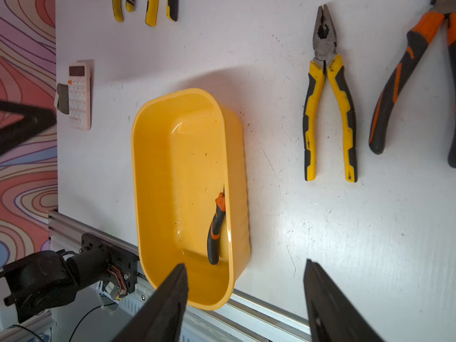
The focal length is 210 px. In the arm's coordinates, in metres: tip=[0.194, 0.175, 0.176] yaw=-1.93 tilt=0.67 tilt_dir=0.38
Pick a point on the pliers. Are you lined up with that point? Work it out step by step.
Pliers: pixel (449, 8)
Where the gripper would land if lowered vertically: (319, 205)
Gap right in the image ≈ 0.109 m
Gap up in the image ≈ 0.170 m
Image right, in the arm's axes = (cos(yaw), sin(yaw)) = (cos(-1.93), sin(-1.93)) = (-0.352, -0.936)
Image up, in the arm's axes = (-sin(yaw), cos(yaw)) = (0.936, -0.352)
Move = gap right × image right + gap up × image up = 0.109 × (-0.352, -0.936) + 0.170 × (0.936, -0.352) = (0.121, -0.162) m
Target = tip + move = (0.194, 0.175) + (0.121, -0.162) = (0.315, 0.013) m
Distance to move = √(0.121² + (-0.162)²) = 0.202 m
Lined up (within 0.02 m)? 0.202 ≥ 0.02, so no
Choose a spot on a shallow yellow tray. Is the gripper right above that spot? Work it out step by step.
Shallow yellow tray: pixel (188, 154)
Where the gripper would land if lowered vertically: (319, 205)
Gap right in the image ≈ -0.203 m
Gap up in the image ≈ 0.056 m
Image right, in the arm's axes = (cos(yaw), sin(yaw)) = (cos(-1.93), sin(-1.93)) = (-0.352, -0.936)
Image up, in the arm's axes = (-sin(yaw), cos(yaw)) = (0.936, -0.352)
Move = gap right × image right + gap up × image up = -0.203 × (-0.352, -0.936) + 0.056 × (0.936, -0.352) = (0.124, 0.170) m
Target = tip + move = (0.194, 0.175) + (0.124, 0.170) = (0.318, 0.345) m
Distance to move = √(0.124² + 0.170²) = 0.210 m
Lined up (within 0.02 m)? 0.210 ≥ 0.02, so no
